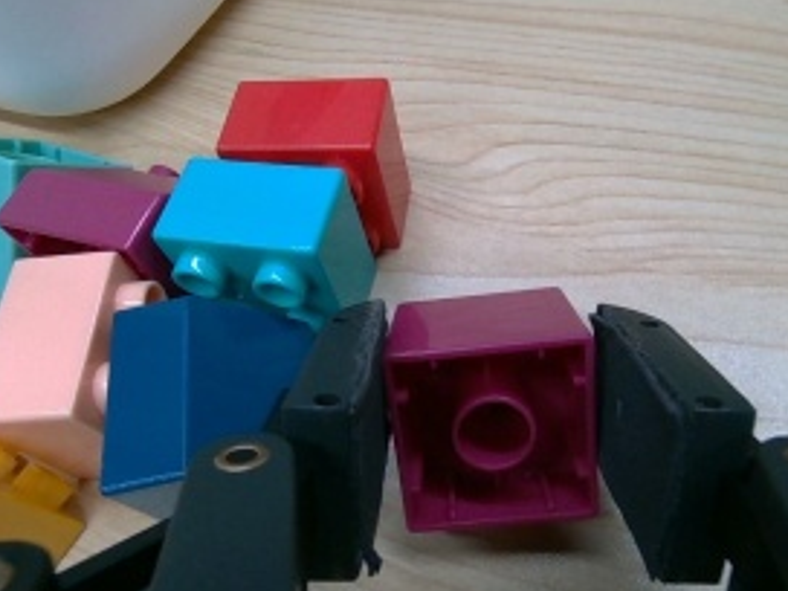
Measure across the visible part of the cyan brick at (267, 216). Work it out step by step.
Actual span ≈ 2.5 cm
Edge pixels: (259, 303), (273, 167)
Span in the image = √((273 - 259)² + (303 - 167)²) = 137 px
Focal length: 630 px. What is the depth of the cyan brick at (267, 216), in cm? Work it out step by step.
Distance = focal length × actual span / span in the image = 630 × 2.5 / 137 = 11.5 cm
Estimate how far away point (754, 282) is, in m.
0.129
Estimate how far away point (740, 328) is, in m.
0.125
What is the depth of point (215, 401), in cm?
9.8
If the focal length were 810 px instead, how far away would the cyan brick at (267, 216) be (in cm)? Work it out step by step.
Distance = focal length × actual span / span in the image = 810 × 2.5 / 137 = 14.8 cm
